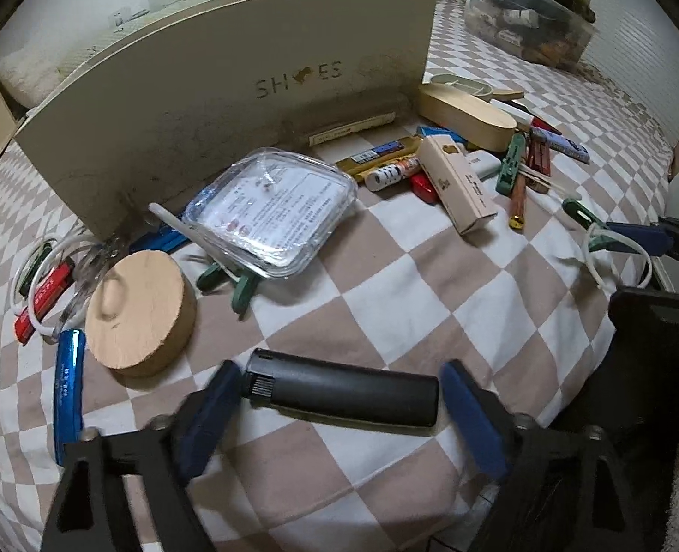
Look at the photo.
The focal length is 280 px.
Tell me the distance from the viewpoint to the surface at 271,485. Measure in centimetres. Its depth is about 8.6cm.
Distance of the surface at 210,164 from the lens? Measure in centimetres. The surface at 210,164 sits about 17.2cm away.
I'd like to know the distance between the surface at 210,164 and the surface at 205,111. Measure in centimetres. I'd say 4.2cm.
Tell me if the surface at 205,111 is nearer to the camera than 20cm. Yes.
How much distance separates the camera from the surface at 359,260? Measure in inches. About 5.4in from the camera.
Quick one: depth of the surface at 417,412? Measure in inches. Somewhere near 3.7in.
